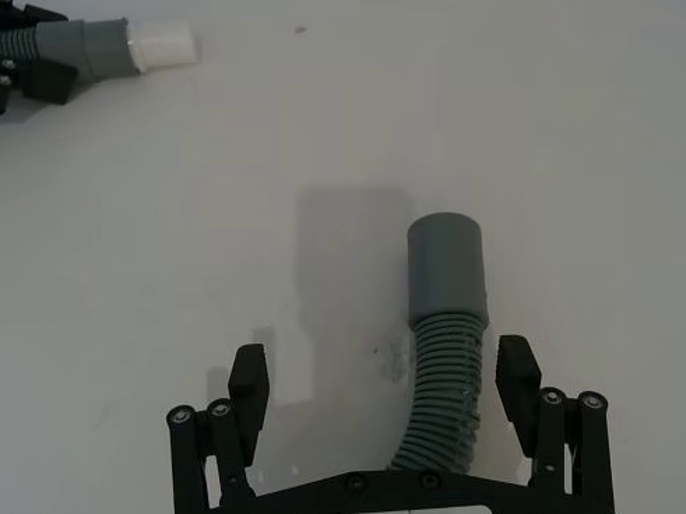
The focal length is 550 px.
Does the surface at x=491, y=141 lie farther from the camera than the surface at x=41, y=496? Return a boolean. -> True
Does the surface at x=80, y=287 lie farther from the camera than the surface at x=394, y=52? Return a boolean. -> False
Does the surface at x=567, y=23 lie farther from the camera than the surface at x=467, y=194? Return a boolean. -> True
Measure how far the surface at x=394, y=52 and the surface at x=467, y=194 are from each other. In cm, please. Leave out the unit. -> 8.0
